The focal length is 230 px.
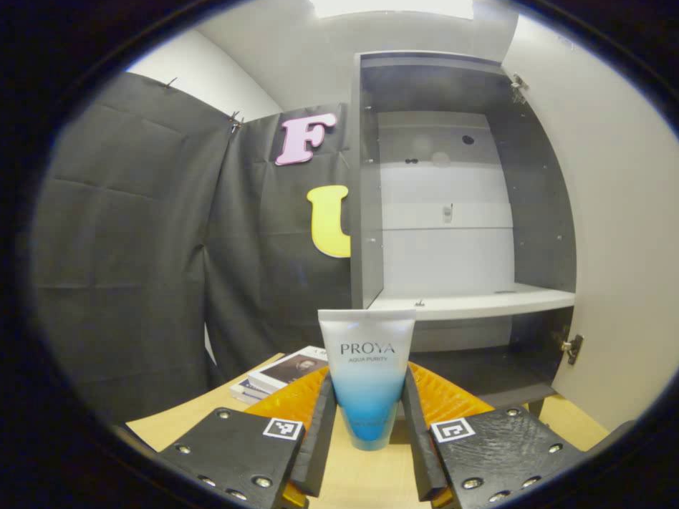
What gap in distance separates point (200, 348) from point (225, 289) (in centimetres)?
35.1

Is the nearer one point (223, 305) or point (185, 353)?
point (185, 353)

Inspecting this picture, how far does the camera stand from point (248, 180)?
3.418ft

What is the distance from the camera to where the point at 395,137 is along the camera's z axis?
0.62 meters

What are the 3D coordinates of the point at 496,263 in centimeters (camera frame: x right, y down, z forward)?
(42.4, 2.6, 51.5)

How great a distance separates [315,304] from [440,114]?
0.93m

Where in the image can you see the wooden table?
(370, 484)

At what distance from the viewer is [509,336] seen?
0.47m

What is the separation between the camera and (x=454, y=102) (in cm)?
51.3

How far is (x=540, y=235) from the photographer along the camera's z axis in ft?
1.18

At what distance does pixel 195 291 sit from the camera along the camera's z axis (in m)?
0.90

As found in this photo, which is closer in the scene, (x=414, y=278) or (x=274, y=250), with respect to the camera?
(x=414, y=278)

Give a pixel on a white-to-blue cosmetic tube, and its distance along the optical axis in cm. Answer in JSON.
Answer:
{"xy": [367, 373], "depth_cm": 10.8}

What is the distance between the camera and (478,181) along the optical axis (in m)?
0.54

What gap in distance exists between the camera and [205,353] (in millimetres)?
874

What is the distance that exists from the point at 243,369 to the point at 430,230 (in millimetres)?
1086

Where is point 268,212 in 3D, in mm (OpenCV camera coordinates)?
(-322, -211, 985)

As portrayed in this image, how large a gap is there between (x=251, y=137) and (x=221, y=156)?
0.22 metres

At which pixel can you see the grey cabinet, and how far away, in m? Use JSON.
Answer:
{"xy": [456, 219], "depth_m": 0.554}

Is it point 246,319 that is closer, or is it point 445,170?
point 445,170
